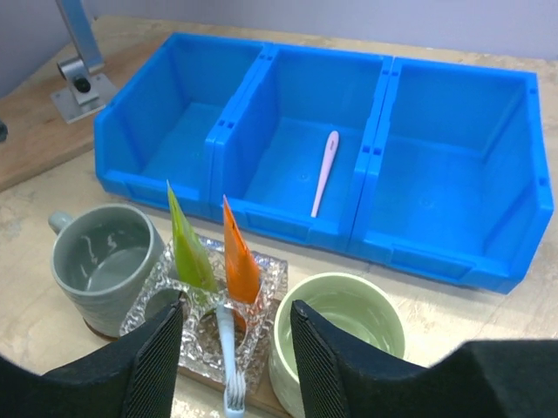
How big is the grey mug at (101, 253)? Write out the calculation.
True span ≈ 9.7 cm
Edges: (76, 305), (125, 205)
Span in the image = sqrt((125 - 76)^2 + (305 - 205)^2) = 111 px
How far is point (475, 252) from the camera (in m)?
0.41
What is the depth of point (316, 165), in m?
0.51
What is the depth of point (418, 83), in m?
0.46
